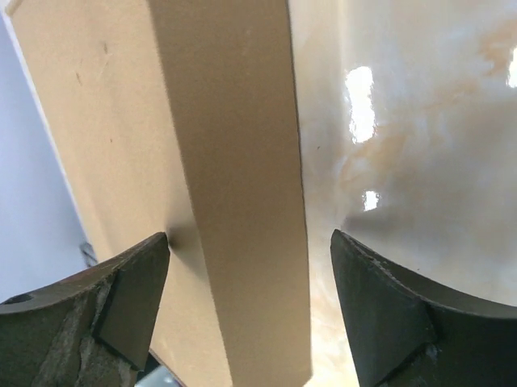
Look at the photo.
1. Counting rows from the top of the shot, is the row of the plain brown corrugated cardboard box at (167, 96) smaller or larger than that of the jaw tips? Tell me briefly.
The row number is smaller for the plain brown corrugated cardboard box at (167, 96).
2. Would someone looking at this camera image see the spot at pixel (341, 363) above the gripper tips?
No.
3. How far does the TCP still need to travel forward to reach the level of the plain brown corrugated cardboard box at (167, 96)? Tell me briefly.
It's 1.5 cm.
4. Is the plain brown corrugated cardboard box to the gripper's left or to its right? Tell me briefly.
For the plain brown corrugated cardboard box, it's left.
